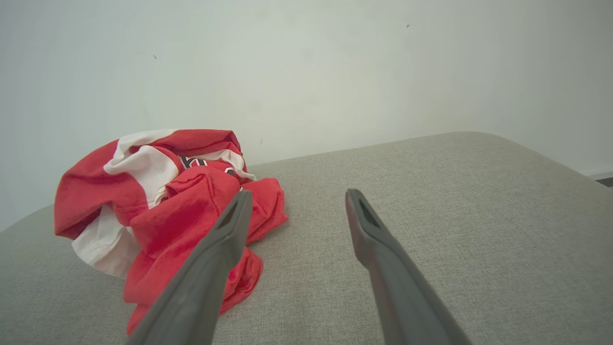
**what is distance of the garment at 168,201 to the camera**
19 centimetres.

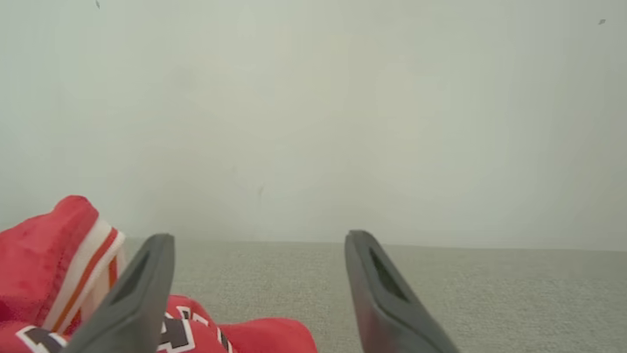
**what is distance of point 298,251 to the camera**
42 centimetres.

